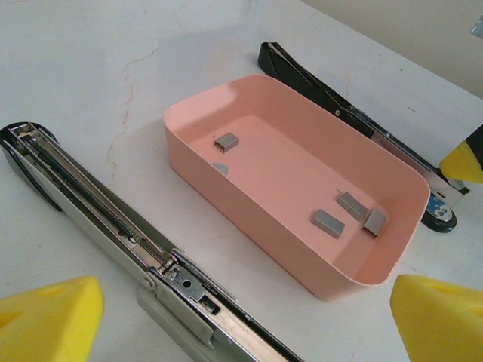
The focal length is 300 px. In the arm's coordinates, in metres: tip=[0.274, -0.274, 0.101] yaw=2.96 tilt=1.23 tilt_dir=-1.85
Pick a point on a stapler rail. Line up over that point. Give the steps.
Stapler rail: pixel (200, 314)
Where the gripper would land: (212, 351)
Offset right in the image ≈ -0.008 m
Offset up in the image ≈ 0.013 m
Image right, in the arm's axes = (cos(yaw), sin(yaw)) = (cos(2.96), sin(2.96)) = (-0.984, 0.181)
Image up, in the arm's axes = (-sin(yaw), cos(yaw)) = (-0.181, -0.984)
Move = offset right × image right + offset up × image up = -0.008 × (-0.984, 0.181) + 0.013 × (-0.181, -0.984) = (0.006, -0.014) m
Goal = tip + move = (0.274, -0.274) + (0.006, -0.014) = (0.280, -0.288) m
Distance to move = √(0.006² + (-0.014)²) = 0.015 m
Lined up already (within 0.02 m)? 0.015 < 0.02, so yes
